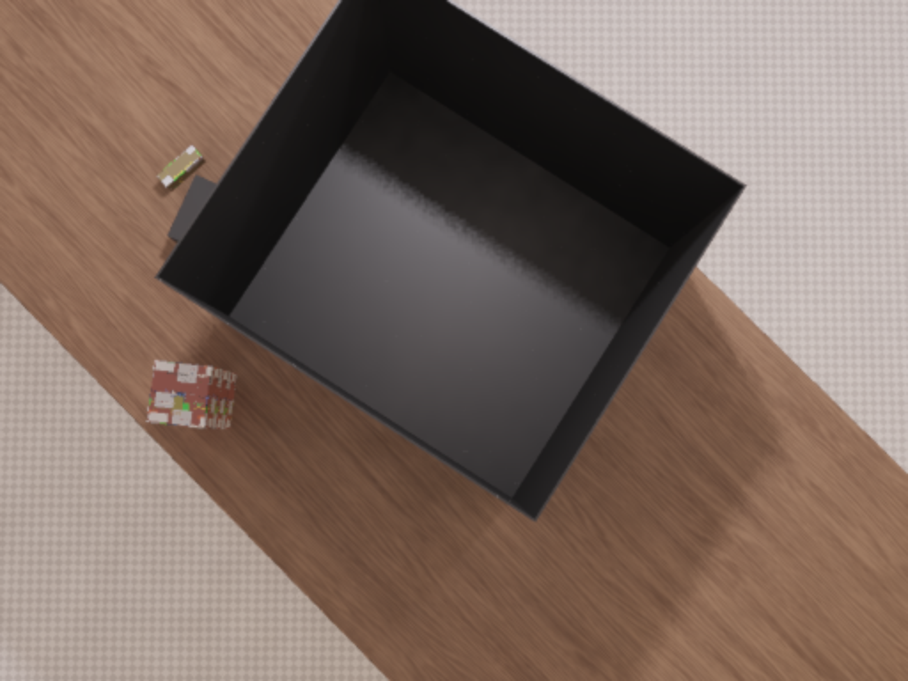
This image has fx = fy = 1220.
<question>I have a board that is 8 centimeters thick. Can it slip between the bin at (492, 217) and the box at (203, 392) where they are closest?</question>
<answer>No</answer>
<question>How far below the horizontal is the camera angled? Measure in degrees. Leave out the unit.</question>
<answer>86</answer>
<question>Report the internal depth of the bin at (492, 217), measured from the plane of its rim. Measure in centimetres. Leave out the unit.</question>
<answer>34</answer>
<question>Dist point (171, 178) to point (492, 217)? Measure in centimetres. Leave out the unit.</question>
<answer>35</answer>
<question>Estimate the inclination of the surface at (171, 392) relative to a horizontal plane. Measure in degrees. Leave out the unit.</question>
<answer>0</answer>
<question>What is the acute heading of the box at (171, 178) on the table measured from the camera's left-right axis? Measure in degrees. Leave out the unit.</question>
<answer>42</answer>
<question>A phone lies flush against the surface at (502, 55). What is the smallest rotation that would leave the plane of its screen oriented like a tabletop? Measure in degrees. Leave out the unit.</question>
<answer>90</answer>
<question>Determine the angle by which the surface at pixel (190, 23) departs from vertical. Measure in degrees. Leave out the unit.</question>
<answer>90</answer>
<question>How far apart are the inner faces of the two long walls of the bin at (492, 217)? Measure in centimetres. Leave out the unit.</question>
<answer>33</answer>
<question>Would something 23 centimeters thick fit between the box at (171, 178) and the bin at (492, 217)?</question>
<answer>No</answer>
